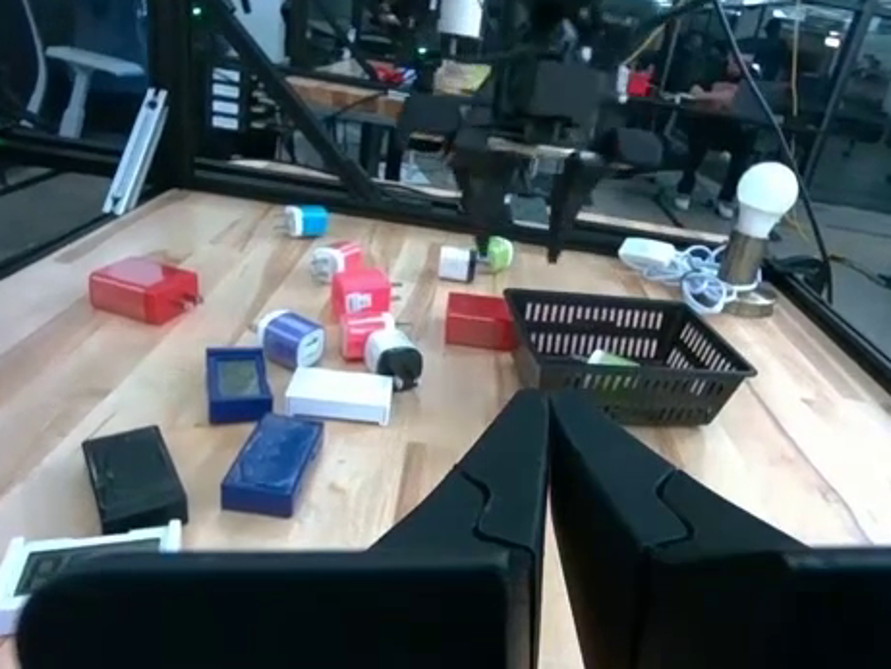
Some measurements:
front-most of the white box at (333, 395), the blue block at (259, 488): the blue block
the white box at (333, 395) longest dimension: 6.0 cm
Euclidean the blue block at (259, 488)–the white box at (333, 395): 8.9 cm
